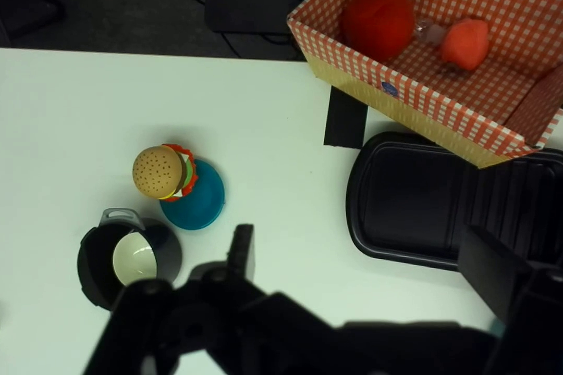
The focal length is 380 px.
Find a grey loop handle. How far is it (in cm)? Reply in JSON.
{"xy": [121, 215], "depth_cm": 51.1}
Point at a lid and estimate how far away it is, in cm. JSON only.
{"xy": [419, 193], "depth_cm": 48.1}
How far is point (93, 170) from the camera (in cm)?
59.0
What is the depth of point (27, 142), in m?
0.614
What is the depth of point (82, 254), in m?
0.517
